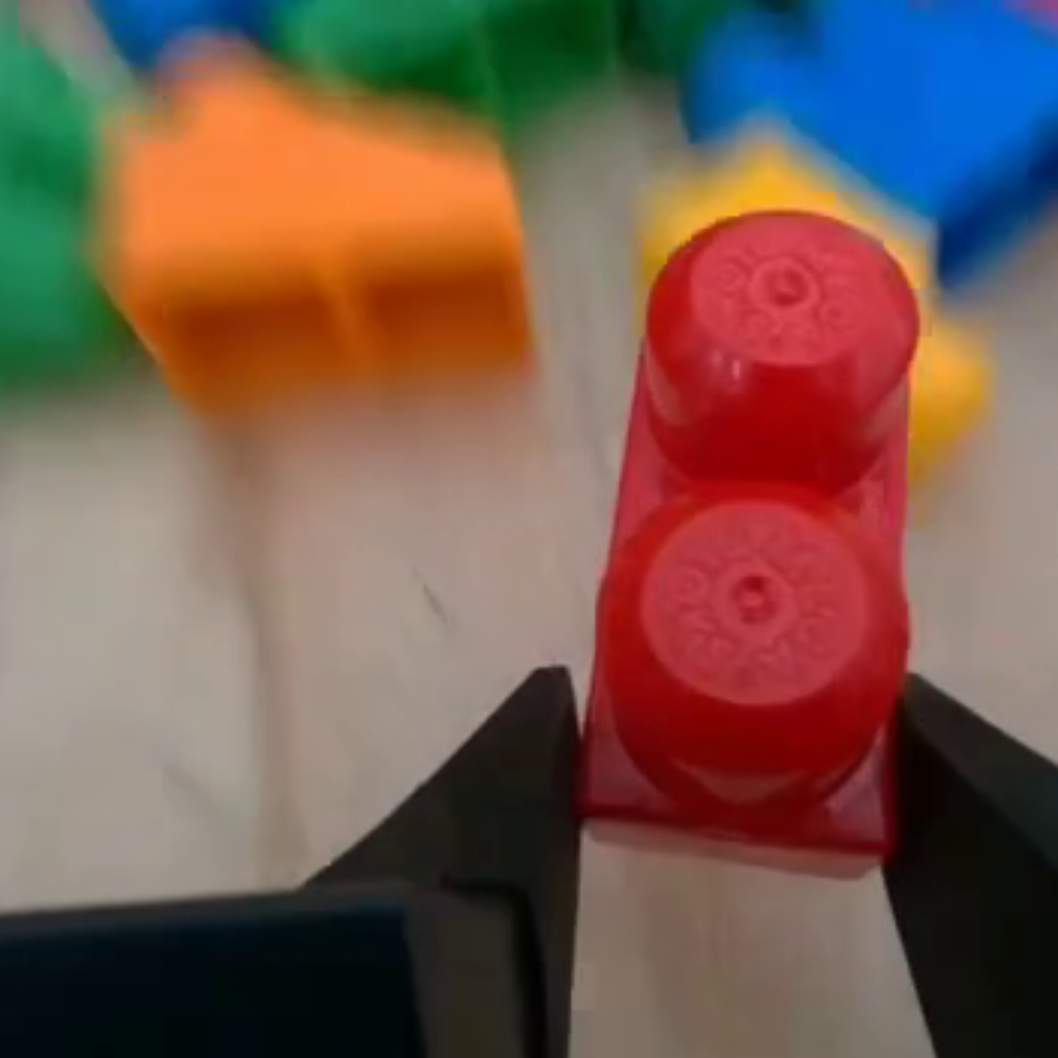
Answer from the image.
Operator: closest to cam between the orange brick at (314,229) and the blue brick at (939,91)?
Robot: Closer: the orange brick
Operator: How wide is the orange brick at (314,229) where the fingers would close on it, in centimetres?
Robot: 6.2 centimetres, roughly.
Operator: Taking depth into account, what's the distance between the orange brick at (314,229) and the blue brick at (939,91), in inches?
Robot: It's about 4.4 inches.
